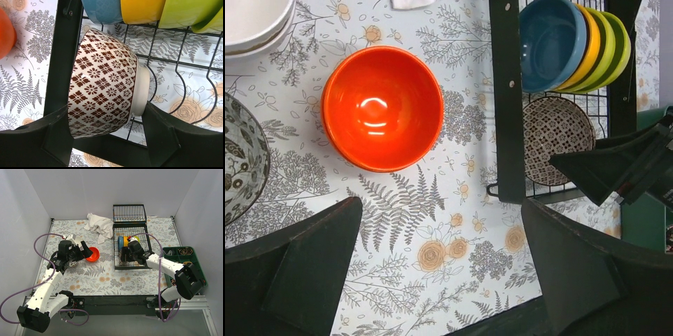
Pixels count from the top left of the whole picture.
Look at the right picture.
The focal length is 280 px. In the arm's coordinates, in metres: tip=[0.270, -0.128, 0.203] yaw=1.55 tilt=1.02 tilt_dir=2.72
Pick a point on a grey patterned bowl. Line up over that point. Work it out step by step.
Grey patterned bowl: pixel (239, 164)
Where the gripper would land: (355, 189)
Offset right in the picture ≈ -0.105 m
Offset up in the picture ≈ 0.025 m
Picture right, in the arm's axes = (cos(yaw), sin(yaw)) = (cos(1.55), sin(1.55)) = (0.021, 1.000)
Picture up, in the arm's axes = (-sin(yaw), cos(yaw)) = (-1.000, 0.021)
Move = offset right × picture right + offset up × picture up = -0.105 × (0.021, 1.000) + 0.025 × (-1.000, 0.021) = (-0.027, -0.104) m
Goal = tip + move = (0.270, -0.128) + (-0.027, -0.104) = (0.243, -0.232) m
Distance to move = √((-0.027)² + (-0.104)²) = 0.107 m
Lined up to begin with (within 0.02 m)? 0.107 ≥ 0.02, so no
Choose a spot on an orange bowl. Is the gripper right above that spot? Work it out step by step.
Orange bowl: pixel (381, 108)
Where the gripper would land: (355, 189)
Offset right in the picture ≈ 0.017 m
Offset up in the picture ≈ 0.085 m
Picture right, in the arm's axes = (cos(yaw), sin(yaw)) = (cos(1.55), sin(1.55)) = (0.021, 1.000)
Picture up, in the arm's axes = (-sin(yaw), cos(yaw)) = (-1.000, 0.021)
Move = offset right × picture right + offset up × picture up = 0.017 × (0.021, 1.000) + 0.085 × (-1.000, 0.021) = (-0.085, 0.019) m
Goal = tip + move = (0.270, -0.128) + (-0.085, 0.019) = (0.185, -0.109) m
Distance to move = √((-0.085)² + 0.019²) = 0.087 m
Lined up (within 0.02 m)? 0.087 ≥ 0.02, so no
